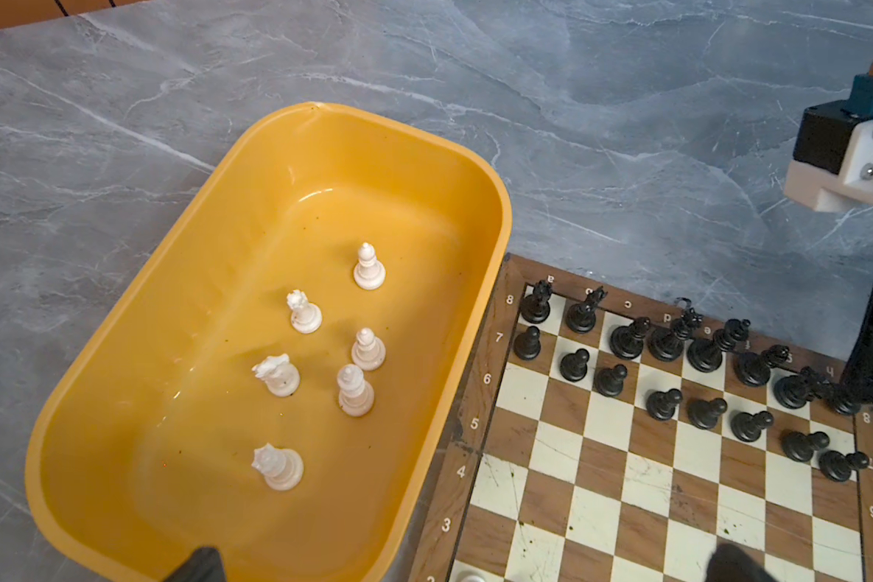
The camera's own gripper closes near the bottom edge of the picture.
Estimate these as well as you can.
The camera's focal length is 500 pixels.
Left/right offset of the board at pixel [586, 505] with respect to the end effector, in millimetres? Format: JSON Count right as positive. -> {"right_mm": 64}
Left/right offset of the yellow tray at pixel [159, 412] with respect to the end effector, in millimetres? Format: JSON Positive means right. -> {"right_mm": -167}
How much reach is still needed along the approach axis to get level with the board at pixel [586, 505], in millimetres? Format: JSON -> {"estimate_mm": 124}
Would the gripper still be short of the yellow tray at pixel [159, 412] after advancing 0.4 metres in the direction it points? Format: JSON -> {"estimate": false}
